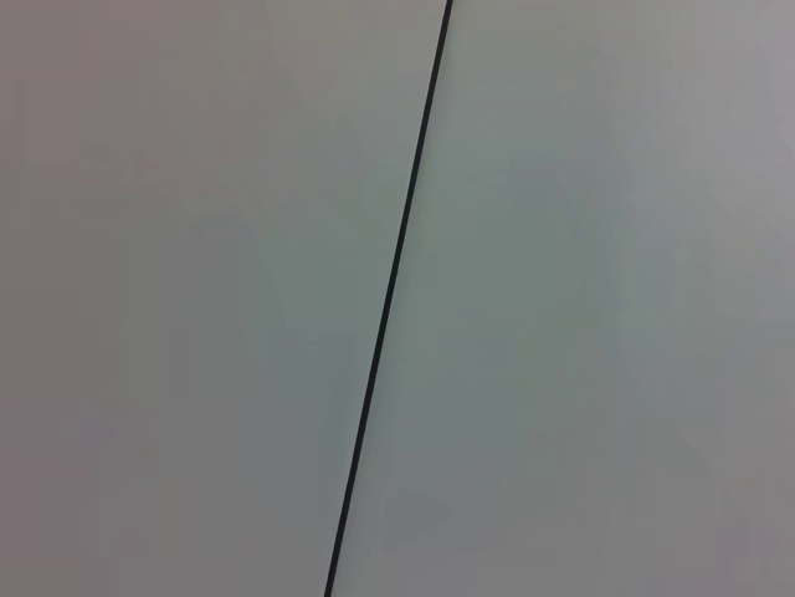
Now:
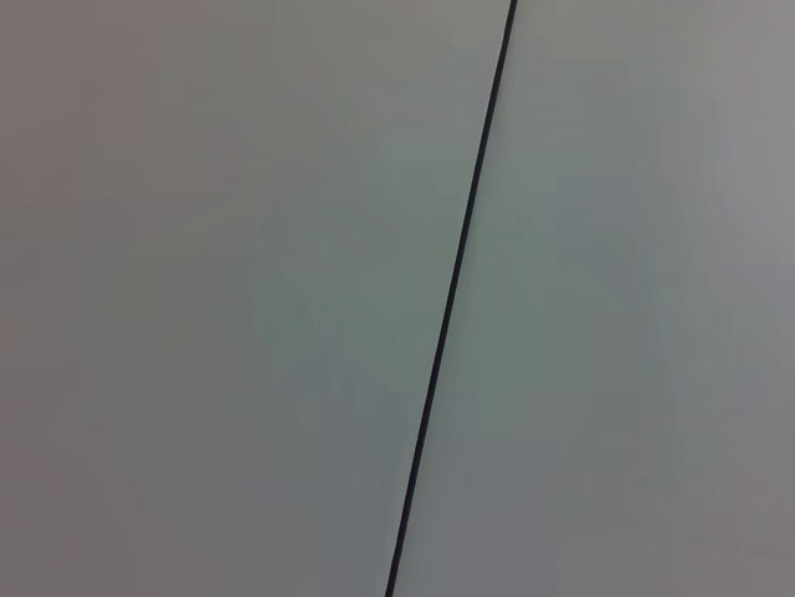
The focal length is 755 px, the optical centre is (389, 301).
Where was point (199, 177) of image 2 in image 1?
[155, 117]
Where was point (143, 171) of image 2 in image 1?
[100, 111]
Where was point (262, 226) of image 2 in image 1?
[219, 166]
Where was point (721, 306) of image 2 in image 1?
[655, 239]
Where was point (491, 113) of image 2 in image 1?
[440, 56]
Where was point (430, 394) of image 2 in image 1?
[384, 326]
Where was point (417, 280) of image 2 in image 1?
[371, 217]
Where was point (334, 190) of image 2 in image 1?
[288, 131]
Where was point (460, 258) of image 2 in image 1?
[411, 196]
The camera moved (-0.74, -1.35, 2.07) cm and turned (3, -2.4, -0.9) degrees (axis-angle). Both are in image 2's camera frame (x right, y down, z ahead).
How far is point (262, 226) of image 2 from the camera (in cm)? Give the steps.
Same point in image 1: (219, 166)
Lens distortion: small
Without the rotation = (219, 166) rotated by (-3, 2.4, 0.9) degrees = (255, 205)
Parallax in y = 205 - 226 = -21 px
Pixels from centre = 205 - 301 = -96 px
Depth = (focal length * move down - pixels from centre * move ahead) / parallax = (755 * (-1.35) - (-96) * 2.07) / (-21) = (-1019.25 - (-198.72)) / (-21) = -820.53 / (-21) = 39.1 cm
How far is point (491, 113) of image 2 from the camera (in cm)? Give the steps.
Same point in image 1: (440, 56)
Lens distortion: small
Without the rotation = (440, 56) rotated by (-3, 2.4, 0.9) degrees = (474, 99)
Parallax in x = 474 - 491 = -17 px
Pixels from centre = 474 - 389 = 85 px
Depth = (focal length * move right - pixels from centre * move ahead) / parallax = (755 * (-0.74) - 85 * 2.07) / (-17) = (-558.7 - 175.95) / (-17) = -734.65 / (-17) = 43.2 cm
